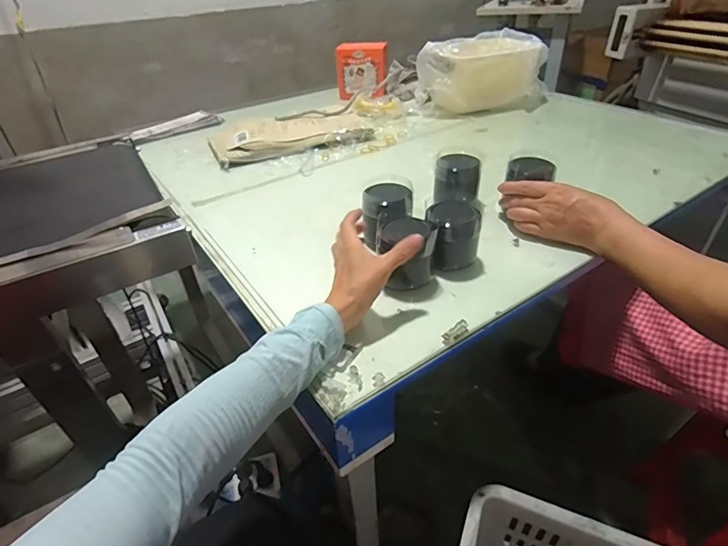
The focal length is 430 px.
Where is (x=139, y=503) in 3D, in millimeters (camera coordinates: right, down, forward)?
(-144, 148, 271)

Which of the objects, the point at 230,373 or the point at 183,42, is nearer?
the point at 230,373

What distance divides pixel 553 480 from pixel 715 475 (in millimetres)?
300

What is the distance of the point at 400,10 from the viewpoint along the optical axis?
1669 millimetres

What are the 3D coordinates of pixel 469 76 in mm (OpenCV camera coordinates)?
(224, -418, 921)

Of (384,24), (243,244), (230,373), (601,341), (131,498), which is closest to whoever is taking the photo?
(131,498)

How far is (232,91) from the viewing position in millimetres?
1443

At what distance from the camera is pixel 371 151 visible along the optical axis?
858mm

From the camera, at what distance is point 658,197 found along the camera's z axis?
2.147ft

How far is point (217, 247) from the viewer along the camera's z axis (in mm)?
599

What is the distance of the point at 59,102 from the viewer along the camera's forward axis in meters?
1.21

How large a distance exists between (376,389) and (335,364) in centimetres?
4.7

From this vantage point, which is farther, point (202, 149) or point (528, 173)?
point (202, 149)

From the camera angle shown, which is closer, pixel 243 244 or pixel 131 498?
pixel 131 498

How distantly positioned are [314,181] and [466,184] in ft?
0.90

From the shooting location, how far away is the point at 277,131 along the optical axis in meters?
0.92

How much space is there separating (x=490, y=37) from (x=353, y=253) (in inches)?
34.05

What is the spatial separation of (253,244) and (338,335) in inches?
10.10

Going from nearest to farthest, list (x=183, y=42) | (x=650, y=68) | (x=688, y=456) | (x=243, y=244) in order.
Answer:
(x=243, y=244), (x=688, y=456), (x=650, y=68), (x=183, y=42)

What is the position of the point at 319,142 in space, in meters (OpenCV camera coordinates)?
(-0.091, -0.264, 0.869)

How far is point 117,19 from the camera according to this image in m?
1.24

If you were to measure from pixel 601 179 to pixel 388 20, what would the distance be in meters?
1.25

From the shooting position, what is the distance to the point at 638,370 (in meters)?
0.63
